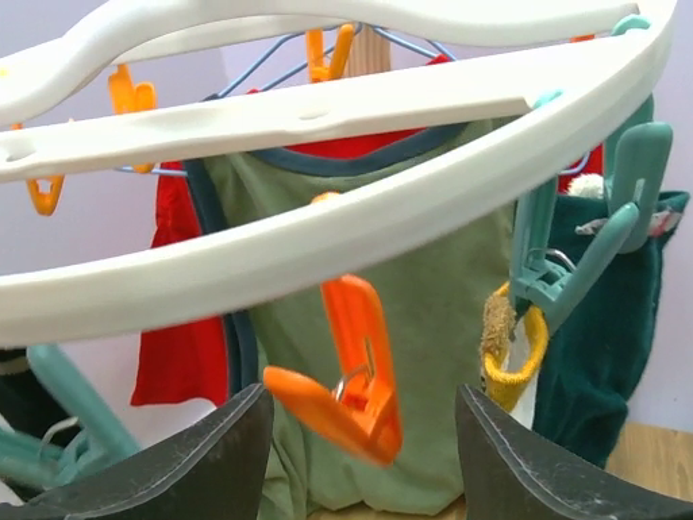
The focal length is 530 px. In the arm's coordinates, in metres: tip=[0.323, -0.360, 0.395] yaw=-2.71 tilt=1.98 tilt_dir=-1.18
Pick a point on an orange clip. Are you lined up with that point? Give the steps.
Orange clip: at (357, 362)
Spot straight below the gripper: (363, 397)
Error right in the image ≈ 0.000 m
Error up in the image ≈ -0.002 m
Image right, in the arm's axes = (cos(yaw), sin(yaw)) = (cos(-2.71), sin(-2.71)) = (-0.908, -0.418)
Image up, in the arm's axes = (-sin(yaw), cos(yaw)) = (0.418, -0.908)
Move = error right · image right + error up · image up = 0.000 · (-0.908, -0.418) + (-0.002) · (0.418, -0.908) = (-0.001, 0.002) m
Goal = tip + move = (0.323, -0.360) + (-0.001, 0.002) = (0.322, -0.358) m
Length of the move = √((-0.001)² + 0.002²) = 0.002 m
Lined up (within 0.02 m)? 0.002 < 0.02, so yes
